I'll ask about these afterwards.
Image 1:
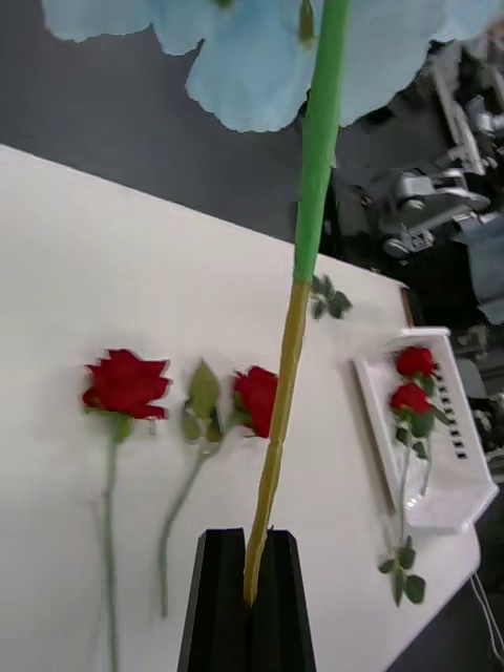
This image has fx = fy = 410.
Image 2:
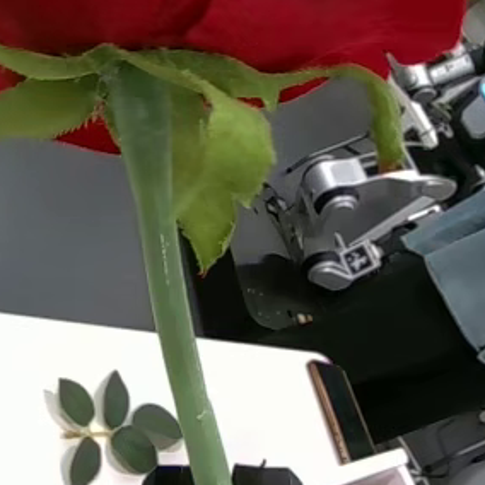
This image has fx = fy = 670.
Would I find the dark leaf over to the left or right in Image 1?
right
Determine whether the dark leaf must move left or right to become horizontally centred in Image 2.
right
